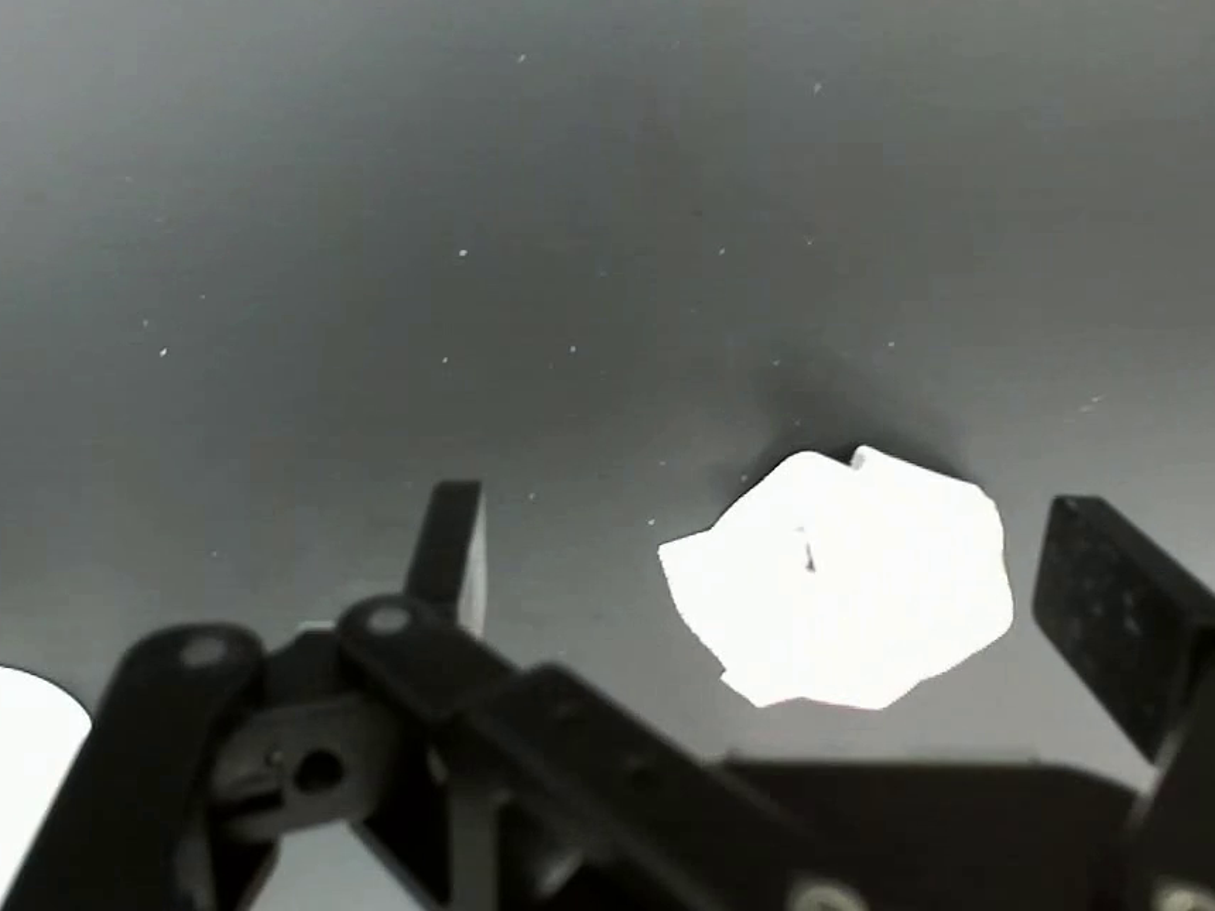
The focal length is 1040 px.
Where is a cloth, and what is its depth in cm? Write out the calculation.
Position in the image: (849, 586)
Edge pixels: (715, 657), (984, 493)
Size in the image = √((984 − 715)² + (657 − 493)²) = 315 px
Actual size ≈ 14.6 cm
Distance from the camera = focal length × actual size / size in the image = 1040 × 14.6 / 315 = 48.2 cm
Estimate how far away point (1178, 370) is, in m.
0.461
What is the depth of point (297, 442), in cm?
42.2
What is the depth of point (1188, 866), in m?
0.073
